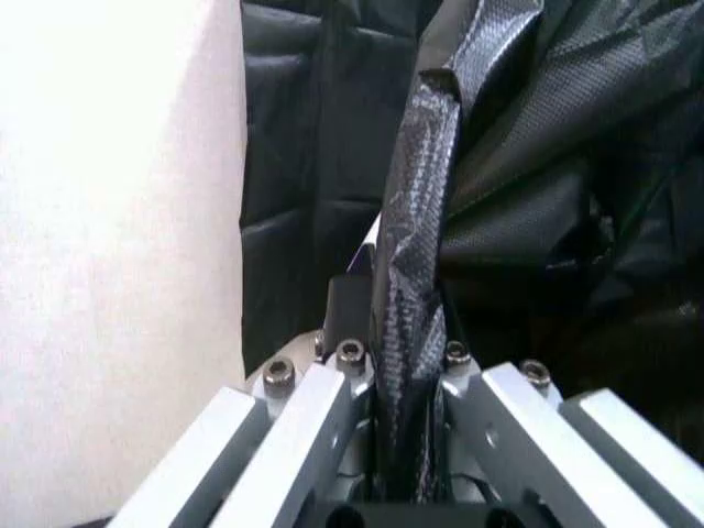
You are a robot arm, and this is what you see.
- sensor-to-pixel (152, 370) distance: 35.4cm
- pixel (57, 409) observed depth: 33.2cm
- farther object (pixel (68, 163) | pixel (51, 424)): Pixel (51, 424)
- closest to lens, pixel (255, 178) or pixel (359, 182): Pixel (255, 178)
